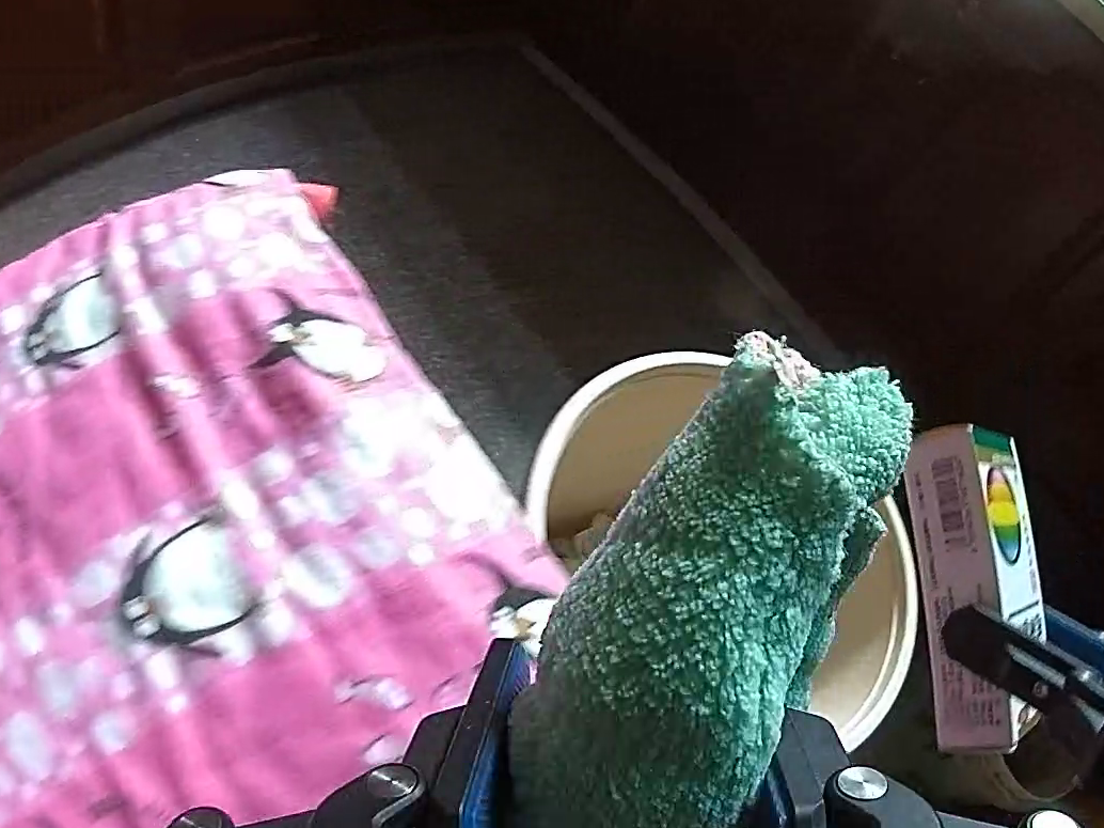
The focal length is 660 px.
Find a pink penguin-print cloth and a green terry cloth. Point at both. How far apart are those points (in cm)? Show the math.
Pink penguin-print cloth: at (143, 535), depth ≈ 18.5 cm
Green terry cloth: at (695, 623), depth ≈ 8.3 cm
Offset across the image ≈ 17.7 cm
Depth offset = 18.5 - 8.3 = 10.2 cm
Total distance = sqrt(offset across the image^2 + depth offset^2) = sqrt(17.7^2 + 10.2^2) = 20.4 cm
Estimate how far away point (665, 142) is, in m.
1.127
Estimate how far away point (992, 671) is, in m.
0.170
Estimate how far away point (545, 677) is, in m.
0.090
